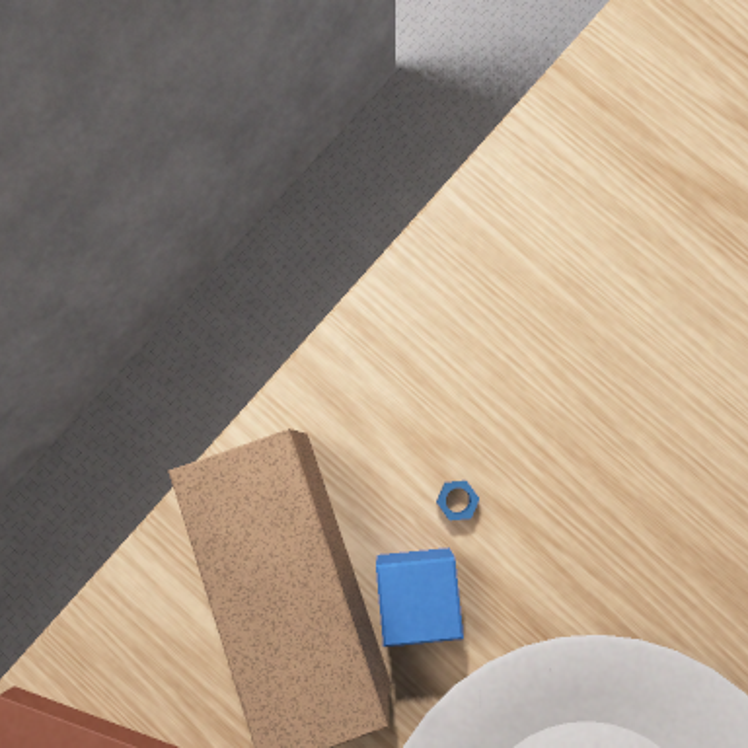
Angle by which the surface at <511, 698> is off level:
25 degrees
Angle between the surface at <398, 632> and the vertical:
89 degrees
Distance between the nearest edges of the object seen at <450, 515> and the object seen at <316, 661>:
44 mm
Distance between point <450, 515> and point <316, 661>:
86 mm
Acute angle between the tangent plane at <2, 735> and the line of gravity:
90 degrees
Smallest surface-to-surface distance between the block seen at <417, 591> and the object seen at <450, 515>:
12 mm
